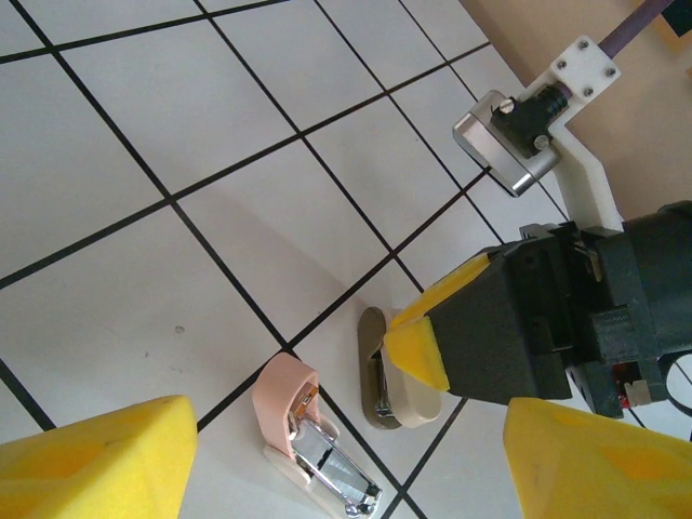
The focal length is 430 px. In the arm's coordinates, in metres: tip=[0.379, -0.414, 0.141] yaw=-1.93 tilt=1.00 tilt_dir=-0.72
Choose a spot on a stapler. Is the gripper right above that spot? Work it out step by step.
Stapler: at (320, 442)
Where the gripper would land: (211, 442)
Error right in the picture: about 0.045 m
Error up in the picture: about 0.000 m
Picture right, in the arm's axes = (cos(yaw), sin(yaw)) = (cos(-1.93), sin(-1.93)) = (-0.352, -0.936)
Picture up, in the arm's axes = (-sin(yaw), cos(yaw)) = (0.936, -0.352)
Move = error right * picture right + error up * picture up = 0.045 * (-0.352, -0.936) + 0.000 * (0.936, -0.352) = (-0.016, -0.042) m
Target = tip + move = (0.379, -0.414) + (-0.016, -0.042) = (0.363, -0.456) m
Distance to move = sqrt((-0.016)^2 + (-0.042)^2) = 0.045 m
Lined up (within 0.02 m)? 0.045 >= 0.02, so no
